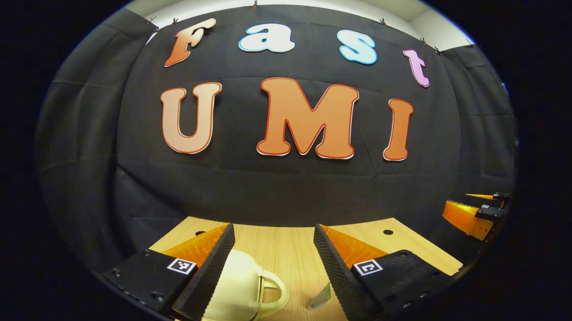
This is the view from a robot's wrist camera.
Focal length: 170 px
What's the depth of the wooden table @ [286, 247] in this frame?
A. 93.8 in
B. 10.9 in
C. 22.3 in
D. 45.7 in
C
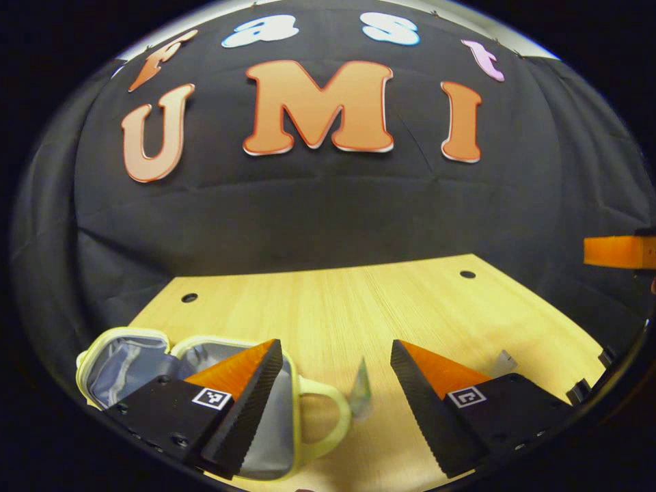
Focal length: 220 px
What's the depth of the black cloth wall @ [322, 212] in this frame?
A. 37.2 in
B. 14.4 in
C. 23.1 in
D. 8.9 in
C
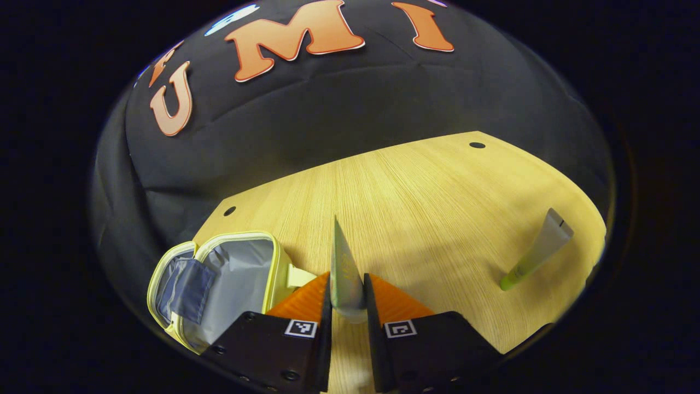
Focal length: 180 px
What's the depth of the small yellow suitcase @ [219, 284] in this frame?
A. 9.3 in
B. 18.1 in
A
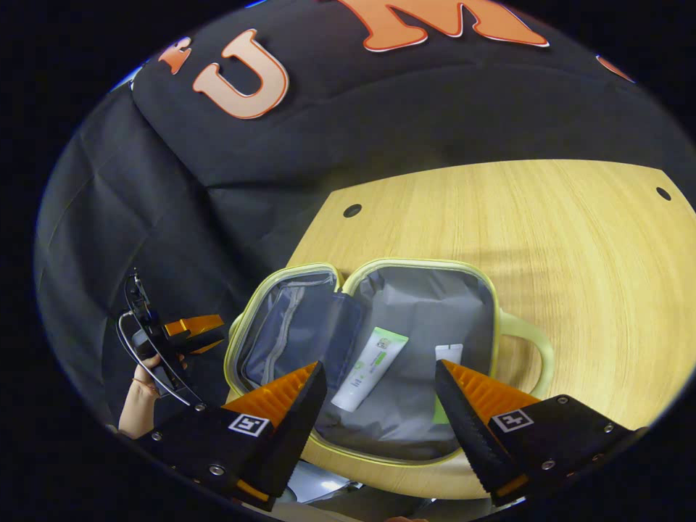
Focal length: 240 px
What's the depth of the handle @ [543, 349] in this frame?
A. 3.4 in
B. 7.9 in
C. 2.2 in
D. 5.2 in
B
